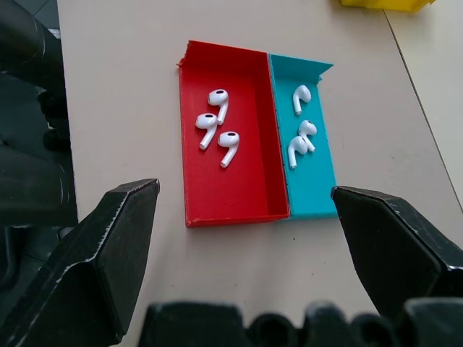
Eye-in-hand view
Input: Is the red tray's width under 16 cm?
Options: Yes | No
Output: Yes
